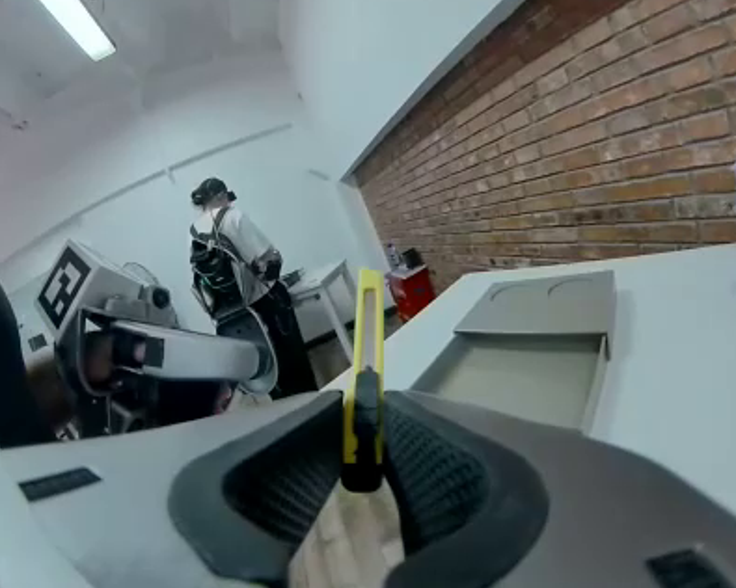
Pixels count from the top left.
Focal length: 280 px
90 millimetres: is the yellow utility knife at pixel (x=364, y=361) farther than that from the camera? yep
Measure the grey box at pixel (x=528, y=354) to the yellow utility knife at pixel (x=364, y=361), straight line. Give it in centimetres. Close to 35.7 centimetres.
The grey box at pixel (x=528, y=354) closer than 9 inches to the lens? nope
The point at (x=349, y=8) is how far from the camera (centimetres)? I'd say 92.0 centimetres.
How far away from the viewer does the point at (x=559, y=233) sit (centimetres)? I'd estimate 81.0 centimetres.
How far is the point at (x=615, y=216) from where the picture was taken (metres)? Somewhere near 0.601 metres.
